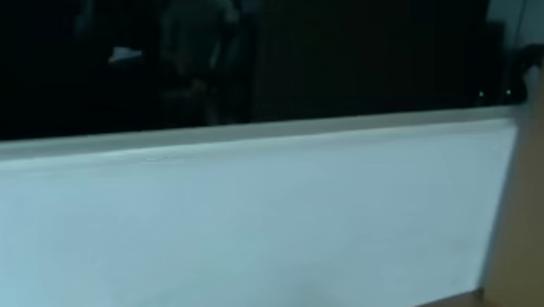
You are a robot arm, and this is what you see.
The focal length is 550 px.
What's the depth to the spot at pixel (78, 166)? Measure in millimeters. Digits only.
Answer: 648
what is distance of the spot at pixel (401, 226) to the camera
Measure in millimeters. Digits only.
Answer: 1013
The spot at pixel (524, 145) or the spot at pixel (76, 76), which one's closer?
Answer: spot at pixel (76, 76)
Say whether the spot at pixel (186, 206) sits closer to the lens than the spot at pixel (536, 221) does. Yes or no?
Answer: Yes
